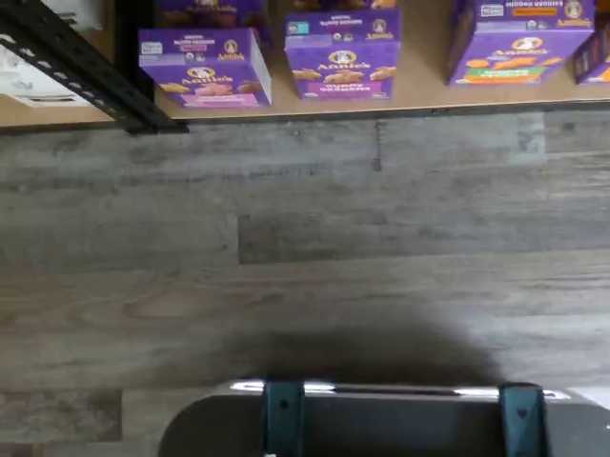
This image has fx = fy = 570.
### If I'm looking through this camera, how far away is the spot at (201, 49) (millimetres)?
Estimated at 699 millimetres.

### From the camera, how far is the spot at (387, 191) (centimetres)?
That's 94.0 centimetres.

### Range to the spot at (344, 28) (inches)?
27.2 inches, roughly.

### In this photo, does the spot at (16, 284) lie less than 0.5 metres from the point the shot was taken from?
Nope.

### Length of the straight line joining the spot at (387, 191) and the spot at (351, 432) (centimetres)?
Around 44.9 centimetres, point to point.

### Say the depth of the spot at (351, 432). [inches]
Around 23.5 inches.

